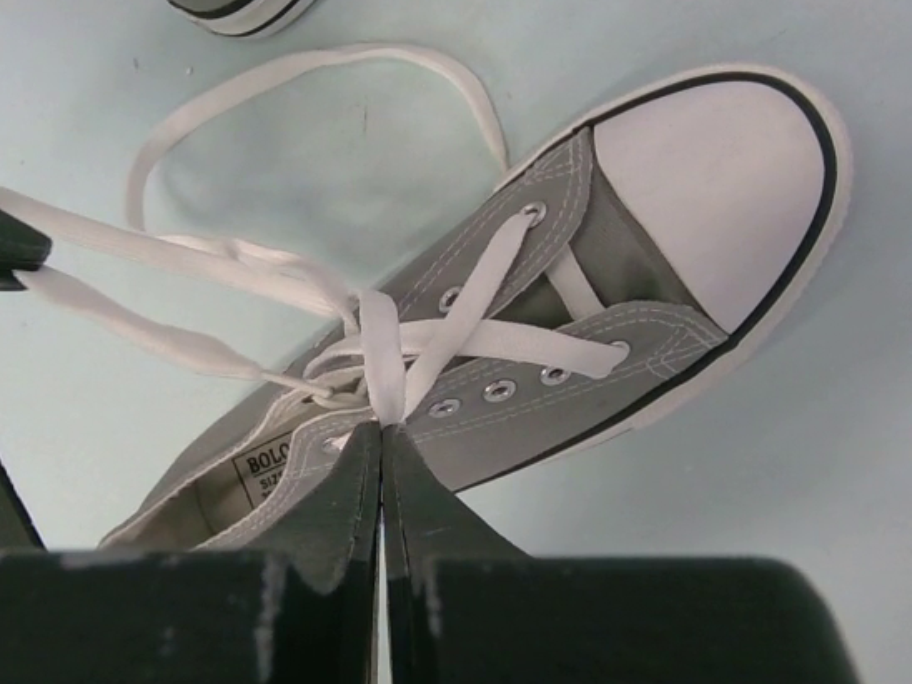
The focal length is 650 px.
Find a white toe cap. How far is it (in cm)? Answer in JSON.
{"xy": [714, 165], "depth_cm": 17.2}
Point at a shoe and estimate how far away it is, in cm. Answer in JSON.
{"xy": [629, 265], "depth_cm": 18.1}
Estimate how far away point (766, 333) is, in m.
0.191
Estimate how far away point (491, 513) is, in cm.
24.4
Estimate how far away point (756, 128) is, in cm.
16.9
